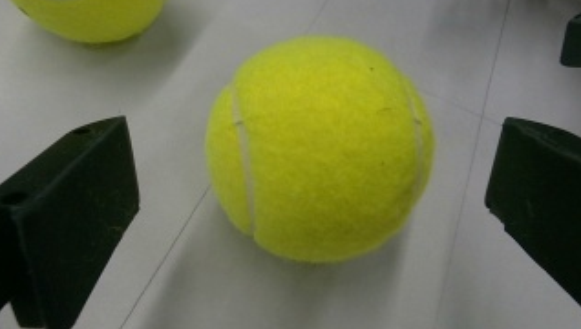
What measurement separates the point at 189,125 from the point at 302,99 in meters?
0.079

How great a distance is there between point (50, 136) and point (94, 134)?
0.081 meters

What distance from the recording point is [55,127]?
0.149 metres

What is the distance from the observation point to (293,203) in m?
0.094

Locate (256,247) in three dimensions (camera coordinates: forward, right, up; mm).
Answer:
(139, -12, -29)

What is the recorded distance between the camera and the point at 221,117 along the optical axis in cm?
10.4

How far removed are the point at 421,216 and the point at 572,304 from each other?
0.063m

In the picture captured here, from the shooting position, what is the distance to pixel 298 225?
9.7cm

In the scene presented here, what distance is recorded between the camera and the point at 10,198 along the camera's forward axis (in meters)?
0.062

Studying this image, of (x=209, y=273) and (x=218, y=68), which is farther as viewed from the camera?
(x=218, y=68)

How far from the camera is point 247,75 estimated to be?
10.3 cm

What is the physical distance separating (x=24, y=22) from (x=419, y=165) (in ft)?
0.580

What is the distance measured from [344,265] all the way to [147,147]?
0.282 feet

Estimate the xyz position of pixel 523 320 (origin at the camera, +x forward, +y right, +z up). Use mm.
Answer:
(140, 83, -56)

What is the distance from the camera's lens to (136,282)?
4.97 inches

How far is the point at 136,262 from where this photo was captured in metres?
0.129

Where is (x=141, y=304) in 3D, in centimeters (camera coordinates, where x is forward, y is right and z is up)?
(12.3, -4.7, -4.4)

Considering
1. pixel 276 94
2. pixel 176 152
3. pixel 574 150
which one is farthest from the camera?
pixel 176 152

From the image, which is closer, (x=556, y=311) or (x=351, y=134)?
(x=351, y=134)

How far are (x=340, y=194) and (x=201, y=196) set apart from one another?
0.069 metres

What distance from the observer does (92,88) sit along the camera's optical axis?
16.0 cm

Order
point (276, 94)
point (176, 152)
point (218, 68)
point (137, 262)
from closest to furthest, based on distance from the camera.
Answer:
point (276, 94) → point (137, 262) → point (176, 152) → point (218, 68)

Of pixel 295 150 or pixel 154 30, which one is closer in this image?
pixel 295 150
